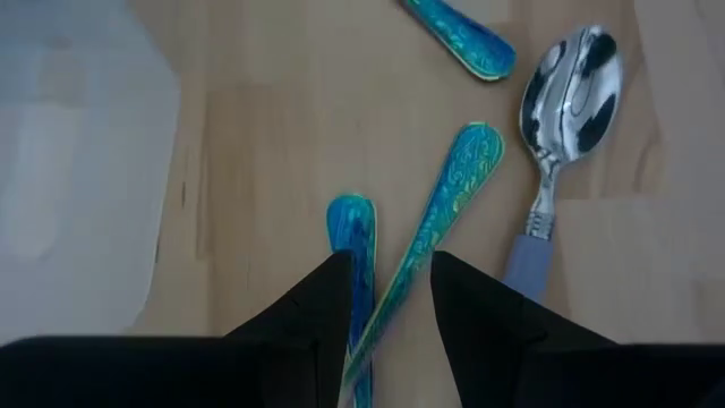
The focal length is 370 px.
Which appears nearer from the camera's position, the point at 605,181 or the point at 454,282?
the point at 454,282

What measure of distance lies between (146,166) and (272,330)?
0.124 metres

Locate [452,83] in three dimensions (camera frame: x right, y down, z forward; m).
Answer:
(0.036, -0.051, 0.152)

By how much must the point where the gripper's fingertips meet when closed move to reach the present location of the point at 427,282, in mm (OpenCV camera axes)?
(14, 10, 30)

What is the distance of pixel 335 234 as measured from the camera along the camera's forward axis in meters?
0.142

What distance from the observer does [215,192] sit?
0.149 m

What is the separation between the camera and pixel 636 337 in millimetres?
134

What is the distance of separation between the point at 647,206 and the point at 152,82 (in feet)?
0.689

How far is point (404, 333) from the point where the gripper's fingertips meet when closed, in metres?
0.040

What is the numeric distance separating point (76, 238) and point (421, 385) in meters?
0.149

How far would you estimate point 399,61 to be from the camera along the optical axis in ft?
0.506

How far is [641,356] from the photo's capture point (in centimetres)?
3.7

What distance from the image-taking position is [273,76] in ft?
0.510

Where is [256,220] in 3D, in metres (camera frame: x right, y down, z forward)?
(-0.043, 0.005, 0.146)

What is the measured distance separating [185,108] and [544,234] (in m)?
0.153

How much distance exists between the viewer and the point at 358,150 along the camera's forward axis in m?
0.149

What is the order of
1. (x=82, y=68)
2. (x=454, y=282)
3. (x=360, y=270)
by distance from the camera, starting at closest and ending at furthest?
(x=454, y=282) < (x=360, y=270) < (x=82, y=68)

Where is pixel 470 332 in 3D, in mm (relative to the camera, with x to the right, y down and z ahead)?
(23, 27, 78)

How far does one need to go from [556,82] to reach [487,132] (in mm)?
30

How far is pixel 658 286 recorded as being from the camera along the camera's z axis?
5.39 inches

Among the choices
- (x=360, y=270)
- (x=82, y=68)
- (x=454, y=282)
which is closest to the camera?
(x=454, y=282)

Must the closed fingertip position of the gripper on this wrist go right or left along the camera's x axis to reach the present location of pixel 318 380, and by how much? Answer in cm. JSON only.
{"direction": "left", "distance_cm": 1.8}

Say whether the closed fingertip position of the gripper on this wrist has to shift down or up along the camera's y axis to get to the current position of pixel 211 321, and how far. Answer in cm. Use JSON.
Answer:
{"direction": "down", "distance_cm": 2.5}

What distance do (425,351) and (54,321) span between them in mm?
145

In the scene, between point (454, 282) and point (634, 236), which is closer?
point (454, 282)

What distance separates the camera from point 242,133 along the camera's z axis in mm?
152
